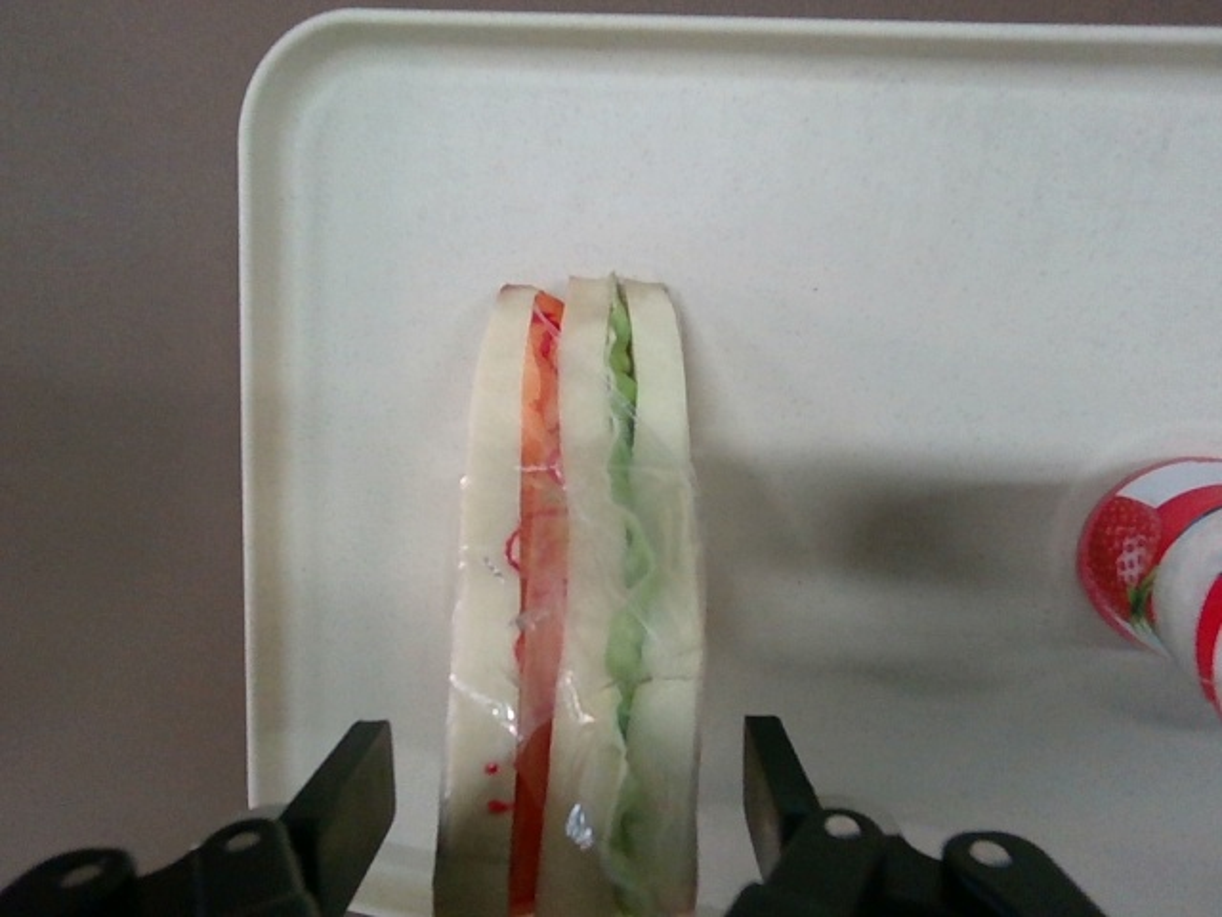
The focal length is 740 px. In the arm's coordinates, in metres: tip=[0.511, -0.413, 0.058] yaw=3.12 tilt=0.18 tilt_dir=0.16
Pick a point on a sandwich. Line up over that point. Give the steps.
Sandwich: pixel (571, 633)
Where the gripper would land: (561, 706)
Gap right in the picture ≈ 0.009 m
Gap up in the picture ≈ 0.031 m
Picture right, in the arm's axes = (cos(yaw), sin(yaw)) = (cos(3.12), sin(3.12)) = (-1.000, 0.022)
Picture up, in the arm's axes = (-sin(yaw), cos(yaw)) = (-0.022, -1.000)
Move = gap right × picture right + gap up × picture up = 0.009 × (-1.000, 0.022) + 0.031 × (-0.022, -1.000) = (-0.010, -0.031) m
Target = tip + move = (0.511, -0.413) + (-0.010, -0.031) = (0.501, -0.444) m
Distance to move = √((-0.010)² + (-0.031)²) = 0.033 m
Already lined up (within 0.02 m)? 0.033 ≥ 0.02, so no
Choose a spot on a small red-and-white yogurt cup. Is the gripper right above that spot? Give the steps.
Small red-and-white yogurt cup: pixel (1154, 574)
Where the gripper would land: (561, 706)
Gap right in the picture ≈ 0.123 m
Gap up in the picture ≈ 0.031 m
Picture right, in the arm's axes = (cos(yaw), sin(yaw)) = (cos(3.12), sin(3.12)) = (-1.000, 0.022)
Picture up, in the arm's axes = (-sin(yaw), cos(yaw)) = (-0.022, -1.000)
Move = gap right × picture right + gap up × picture up = 0.123 × (-1.000, 0.022) + 0.031 × (-0.022, -1.000) = (-0.124, -0.028) m
Target = tip + move = (0.511, -0.413) + (-0.124, -0.028) = (0.387, -0.441) m
Distance to move = √((-0.124)² + (-0.028)²) = 0.127 m
Lined up (within 0.02 m)? 0.127 ≥ 0.02, so no
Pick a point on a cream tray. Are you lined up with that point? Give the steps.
Cream tray: pixel (881, 230)
Where the gripper would land: (561, 706)
Gap right in the picture ≈ 0.071 m
Gap up in the picture ≈ 0.105 m
Picture right, in the arm's axes = (cos(yaw), sin(yaw)) = (cos(3.12), sin(3.12)) = (-1.000, 0.022)
Picture up, in the arm's axes = (-sin(yaw), cos(yaw)) = (-0.022, -1.000)
Move = gap right × picture right + gap up × picture up = 0.071 × (-1.000, 0.022) + 0.105 × (-0.022, -1.000) = (-0.073, -0.103) m
Target = tip + move = (0.511, -0.413) + (-0.073, -0.103) = (0.438, -0.516) m
Distance to move = √((-0.073)² + (-0.103)²) = 0.126 m
Lined up (within 0.02 m)? 0.126 ≥ 0.02, so no
